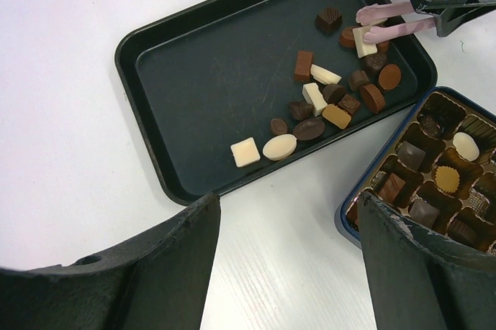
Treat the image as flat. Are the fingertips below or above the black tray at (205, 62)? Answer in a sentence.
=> In the image, the fingertips are below the black tray at (205, 62).
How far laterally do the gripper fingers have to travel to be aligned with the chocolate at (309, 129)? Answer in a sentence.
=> Lining my fingers up with the chocolate at (309, 129) takes a sideways move of 22 millimetres right.
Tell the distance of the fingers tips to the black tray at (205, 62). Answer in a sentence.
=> The gap between the jaw tips and the black tray is about 308 millimetres.
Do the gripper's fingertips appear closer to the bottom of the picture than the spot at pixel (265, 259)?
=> No.
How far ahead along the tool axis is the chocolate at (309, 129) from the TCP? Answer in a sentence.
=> The along-axis distance from the fingertips to the chocolate at (309, 129) works out to 169 millimetres.
